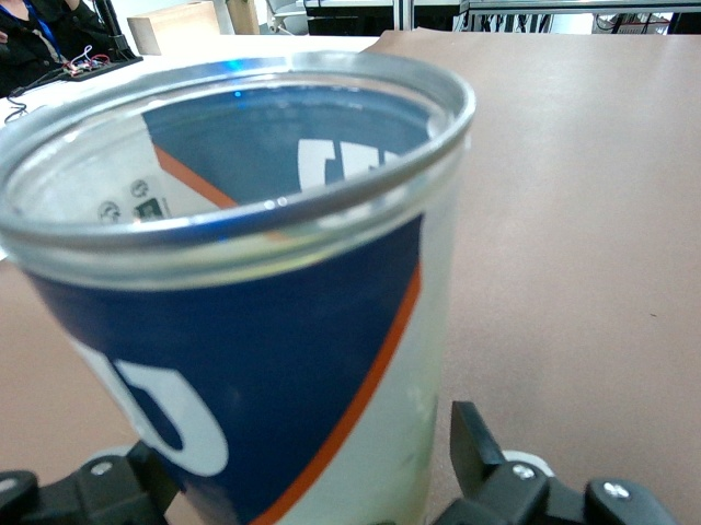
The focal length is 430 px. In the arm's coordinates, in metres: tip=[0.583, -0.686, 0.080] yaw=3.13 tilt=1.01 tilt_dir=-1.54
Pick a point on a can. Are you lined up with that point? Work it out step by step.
Can: at (253, 329)
Where the gripper would land if lowered straight down: (346, 516)
Error right in the picture ≈ -0.003 m
Error up in the picture ≈ -0.034 m (measured parallel to the ground, though from here the point appears above the landing spot)
Picture right, in the arm's axes = (cos(yaw), sin(yaw)) = (cos(3.13), sin(3.13)) = (-1.000, 0.012)
Picture up, in the arm's axes = (-sin(yaw), cos(yaw)) = (-0.012, -1.000)
Move = error right * picture right + error up * picture up = -0.003 * (-1.000, 0.012) + (-0.034) * (-0.012, -1.000) = (0.003, 0.034) m
Goal = tip + move = (0.583, -0.686) + (0.003, 0.034) = (0.586, -0.652) m
Length of the move = sqrt(0.003^2 + 0.034^2) = 0.034 m
Lined up (within 0.02 m)? 0.034 >= 0.02, so no
